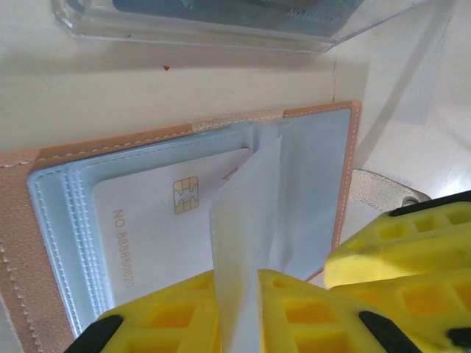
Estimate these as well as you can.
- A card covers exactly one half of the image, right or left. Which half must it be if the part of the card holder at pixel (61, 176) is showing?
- Right.
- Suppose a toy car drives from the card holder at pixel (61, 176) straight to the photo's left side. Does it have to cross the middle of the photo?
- No.
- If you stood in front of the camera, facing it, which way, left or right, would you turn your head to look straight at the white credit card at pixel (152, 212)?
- Right.
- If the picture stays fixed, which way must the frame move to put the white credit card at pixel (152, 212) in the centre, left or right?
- Left.
